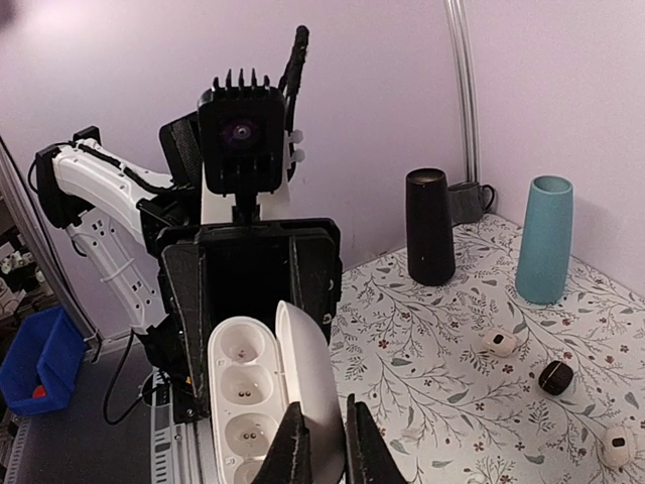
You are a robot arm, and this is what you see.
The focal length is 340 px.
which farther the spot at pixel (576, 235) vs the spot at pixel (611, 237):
The spot at pixel (576, 235)
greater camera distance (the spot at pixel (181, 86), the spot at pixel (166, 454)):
The spot at pixel (181, 86)
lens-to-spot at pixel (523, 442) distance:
0.332 m
